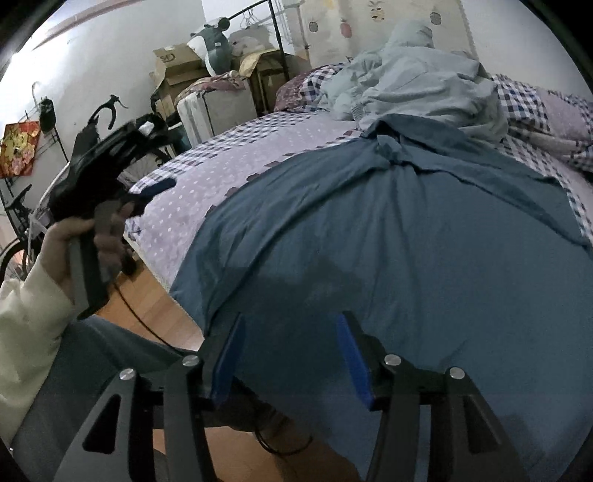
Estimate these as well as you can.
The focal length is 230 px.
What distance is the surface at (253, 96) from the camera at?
1.212 meters
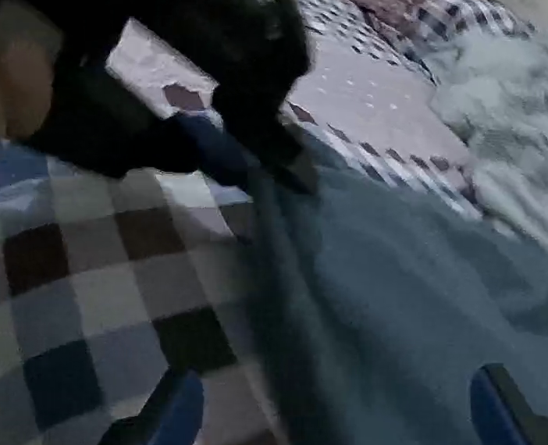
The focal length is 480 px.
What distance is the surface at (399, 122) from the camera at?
0.512 meters
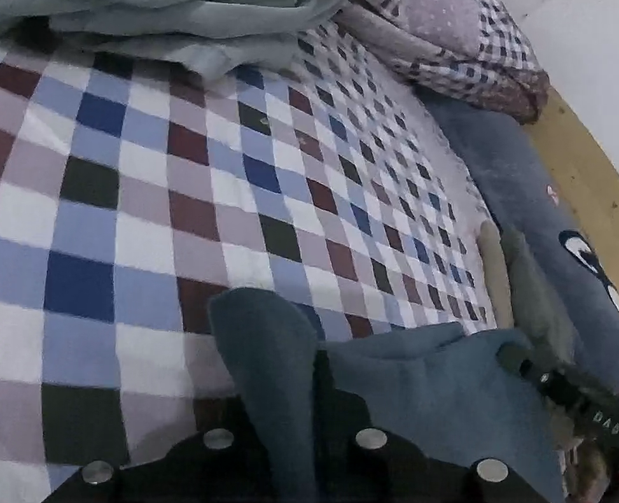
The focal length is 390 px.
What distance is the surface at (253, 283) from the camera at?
0.170 meters
